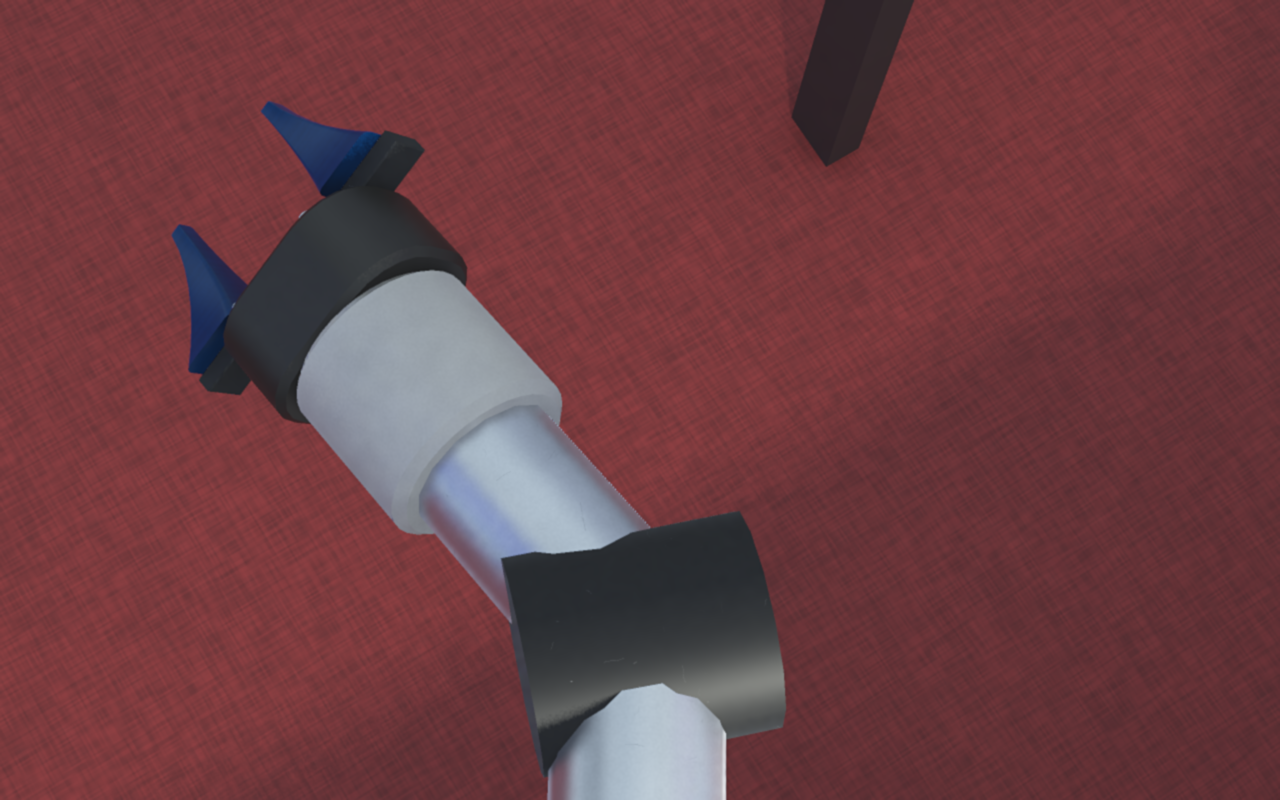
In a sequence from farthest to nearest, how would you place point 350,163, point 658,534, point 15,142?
point 15,142
point 350,163
point 658,534

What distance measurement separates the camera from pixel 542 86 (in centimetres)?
175.9

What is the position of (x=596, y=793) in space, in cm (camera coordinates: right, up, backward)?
(-1.1, -9.9, -55.0)

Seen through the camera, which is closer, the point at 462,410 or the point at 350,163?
the point at 462,410

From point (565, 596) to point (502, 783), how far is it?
1060 mm

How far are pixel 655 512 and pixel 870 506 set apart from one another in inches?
6.48

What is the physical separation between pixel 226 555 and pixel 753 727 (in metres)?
1.11

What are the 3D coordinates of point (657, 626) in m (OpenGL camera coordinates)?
(0.004, -0.058, -0.559)

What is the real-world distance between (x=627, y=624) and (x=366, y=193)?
155 millimetres

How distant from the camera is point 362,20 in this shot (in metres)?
1.77

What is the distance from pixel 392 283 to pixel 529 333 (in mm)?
1084

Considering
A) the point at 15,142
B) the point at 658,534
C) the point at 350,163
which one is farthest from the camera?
the point at 15,142

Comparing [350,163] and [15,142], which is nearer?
[350,163]

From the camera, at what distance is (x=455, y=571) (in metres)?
1.64

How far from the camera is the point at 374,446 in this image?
60.0 cm

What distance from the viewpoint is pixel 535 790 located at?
5.227ft

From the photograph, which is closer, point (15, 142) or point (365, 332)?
point (365, 332)

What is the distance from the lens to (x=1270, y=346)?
172.8 centimetres

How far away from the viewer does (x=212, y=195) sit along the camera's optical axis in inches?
67.54

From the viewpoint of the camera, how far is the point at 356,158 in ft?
2.08

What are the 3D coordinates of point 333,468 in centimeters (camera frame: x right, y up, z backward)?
(-23.2, -5.2, -165.6)

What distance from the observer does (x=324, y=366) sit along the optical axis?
609 mm

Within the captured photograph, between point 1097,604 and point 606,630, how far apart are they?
1160 mm
